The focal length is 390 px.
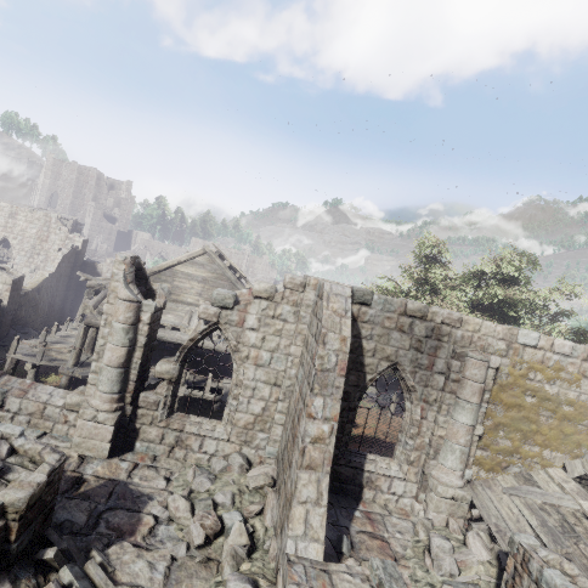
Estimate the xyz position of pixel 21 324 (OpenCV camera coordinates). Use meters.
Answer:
(-18.94, 2.17, 25.79)

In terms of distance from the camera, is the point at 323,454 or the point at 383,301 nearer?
the point at 323,454

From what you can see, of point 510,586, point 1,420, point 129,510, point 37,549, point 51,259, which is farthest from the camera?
point 51,259

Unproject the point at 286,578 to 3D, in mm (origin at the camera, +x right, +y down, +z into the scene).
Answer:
(-166, 4888, 6885)

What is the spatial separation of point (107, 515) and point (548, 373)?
12436 mm

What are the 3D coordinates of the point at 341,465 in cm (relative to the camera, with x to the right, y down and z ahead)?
(136, 506, 1181)

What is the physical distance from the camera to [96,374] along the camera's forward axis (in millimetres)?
10588

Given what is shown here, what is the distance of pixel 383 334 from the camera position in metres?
11.6

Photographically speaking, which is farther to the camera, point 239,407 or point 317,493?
point 239,407

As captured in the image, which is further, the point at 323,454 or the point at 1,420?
the point at 1,420

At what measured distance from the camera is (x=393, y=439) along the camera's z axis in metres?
23.1

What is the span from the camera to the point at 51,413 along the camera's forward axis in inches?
424

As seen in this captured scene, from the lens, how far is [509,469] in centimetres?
1233

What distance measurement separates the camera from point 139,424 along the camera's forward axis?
1106cm

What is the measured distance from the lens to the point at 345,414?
1170cm

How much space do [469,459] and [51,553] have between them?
420 inches

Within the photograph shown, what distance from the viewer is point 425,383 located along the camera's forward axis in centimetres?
1185

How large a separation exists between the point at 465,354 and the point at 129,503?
9675 millimetres

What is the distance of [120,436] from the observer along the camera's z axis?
10.8 metres

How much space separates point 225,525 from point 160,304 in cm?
608

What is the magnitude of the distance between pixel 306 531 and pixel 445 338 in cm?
673

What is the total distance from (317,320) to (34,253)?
3229cm

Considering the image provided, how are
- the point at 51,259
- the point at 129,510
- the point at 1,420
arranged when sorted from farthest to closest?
the point at 51,259
the point at 1,420
the point at 129,510
